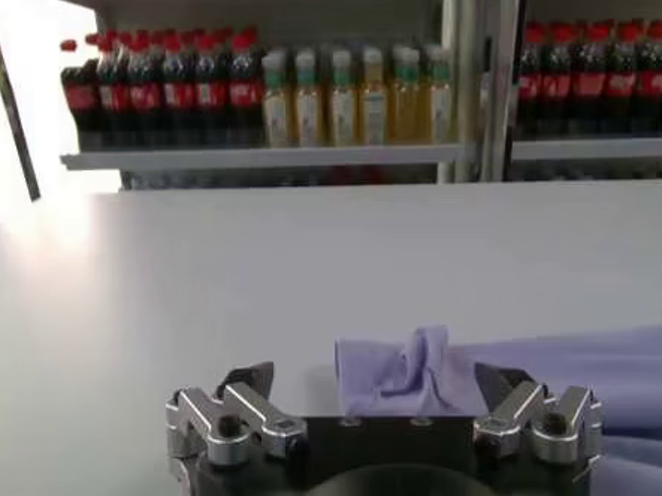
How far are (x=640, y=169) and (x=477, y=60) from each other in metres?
0.703

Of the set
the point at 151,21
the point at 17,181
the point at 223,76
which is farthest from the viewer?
the point at 17,181

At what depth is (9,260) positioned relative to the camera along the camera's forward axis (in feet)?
1.439

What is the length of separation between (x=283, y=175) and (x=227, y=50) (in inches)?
15.18

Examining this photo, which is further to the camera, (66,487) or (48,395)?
(48,395)

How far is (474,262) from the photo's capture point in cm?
40.8

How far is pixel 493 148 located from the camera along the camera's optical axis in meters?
0.994

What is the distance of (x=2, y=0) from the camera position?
1534 millimetres

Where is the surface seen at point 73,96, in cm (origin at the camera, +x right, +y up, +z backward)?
(-55.4, 32.7, -107.6)

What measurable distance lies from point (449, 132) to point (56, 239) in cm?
84.4

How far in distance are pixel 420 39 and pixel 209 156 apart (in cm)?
66.5

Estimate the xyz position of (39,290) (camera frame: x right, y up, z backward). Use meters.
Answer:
(-0.226, -0.033, -0.387)

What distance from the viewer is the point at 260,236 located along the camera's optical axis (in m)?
0.471

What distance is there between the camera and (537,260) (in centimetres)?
40.6

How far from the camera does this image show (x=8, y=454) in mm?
240

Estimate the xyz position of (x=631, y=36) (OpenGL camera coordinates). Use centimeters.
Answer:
(64.9, 45.6, -104.2)

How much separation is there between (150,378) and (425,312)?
0.182m

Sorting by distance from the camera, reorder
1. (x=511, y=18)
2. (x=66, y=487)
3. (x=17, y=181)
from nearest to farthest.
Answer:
(x=66, y=487) → (x=511, y=18) → (x=17, y=181)

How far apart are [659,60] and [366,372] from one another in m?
1.135

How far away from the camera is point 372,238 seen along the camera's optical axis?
0.460 m

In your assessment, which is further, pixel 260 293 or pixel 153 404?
pixel 260 293

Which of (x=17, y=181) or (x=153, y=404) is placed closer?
(x=153, y=404)

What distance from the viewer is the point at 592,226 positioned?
1.536 feet
